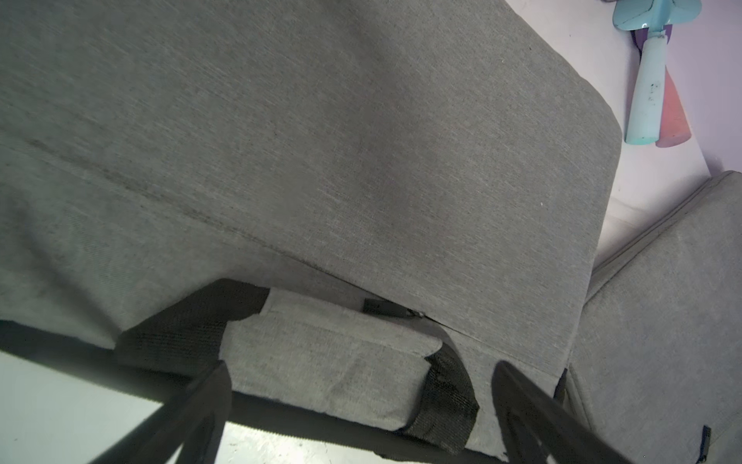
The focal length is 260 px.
If this photo were rotated 180 degrees, would the handle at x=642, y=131 end up left of centre? yes
Turning the photo 90 degrees so its right edge becomes the bottom, would the handle be above or below the gripper? below
